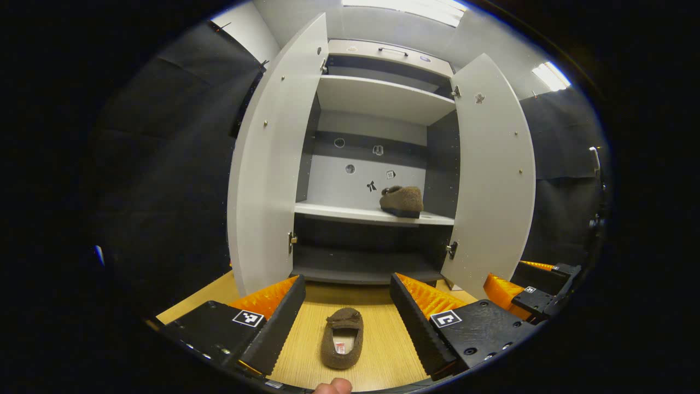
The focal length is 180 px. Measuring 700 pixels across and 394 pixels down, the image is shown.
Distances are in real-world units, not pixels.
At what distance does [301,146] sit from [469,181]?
0.477m

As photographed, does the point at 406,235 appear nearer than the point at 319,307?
No

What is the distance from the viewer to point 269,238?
0.272 meters

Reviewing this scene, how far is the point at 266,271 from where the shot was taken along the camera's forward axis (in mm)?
259

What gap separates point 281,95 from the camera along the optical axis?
0.222 metres

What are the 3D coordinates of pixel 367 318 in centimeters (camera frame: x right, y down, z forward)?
(4.9, 38.0, 38.6)

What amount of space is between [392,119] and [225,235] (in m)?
1.219

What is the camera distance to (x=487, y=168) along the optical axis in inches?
13.84

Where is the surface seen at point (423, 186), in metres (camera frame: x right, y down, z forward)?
(0.314, -0.065, 0.702)

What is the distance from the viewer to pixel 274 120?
22.7 cm

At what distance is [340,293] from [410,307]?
1.651 feet

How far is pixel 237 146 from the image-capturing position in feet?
0.543

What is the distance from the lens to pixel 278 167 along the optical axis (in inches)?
11.15

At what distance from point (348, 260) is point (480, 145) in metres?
0.585

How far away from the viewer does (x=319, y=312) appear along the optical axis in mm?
401

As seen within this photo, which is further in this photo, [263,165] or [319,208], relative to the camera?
[319,208]

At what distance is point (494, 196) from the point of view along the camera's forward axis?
0.328 metres

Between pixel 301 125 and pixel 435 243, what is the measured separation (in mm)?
596

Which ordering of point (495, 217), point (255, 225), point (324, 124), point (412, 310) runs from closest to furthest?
point (412, 310) → point (255, 225) → point (495, 217) → point (324, 124)

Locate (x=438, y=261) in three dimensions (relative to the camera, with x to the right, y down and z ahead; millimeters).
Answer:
(304, 241, 507)

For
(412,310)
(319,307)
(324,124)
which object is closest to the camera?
(412,310)

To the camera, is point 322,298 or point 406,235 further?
point 406,235

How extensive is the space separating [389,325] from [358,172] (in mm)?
612
